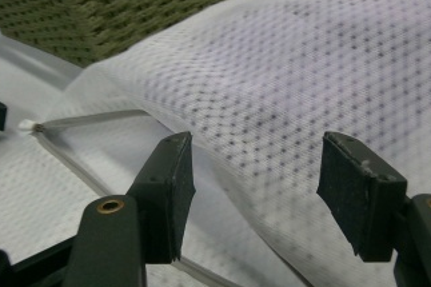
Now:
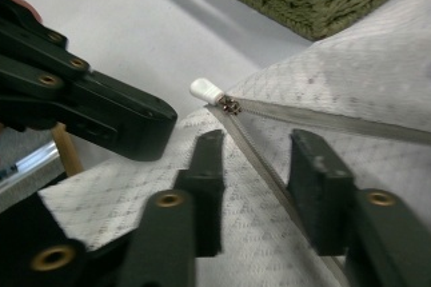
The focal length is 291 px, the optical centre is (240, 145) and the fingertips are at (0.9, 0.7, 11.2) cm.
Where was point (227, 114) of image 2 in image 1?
[37, 133]
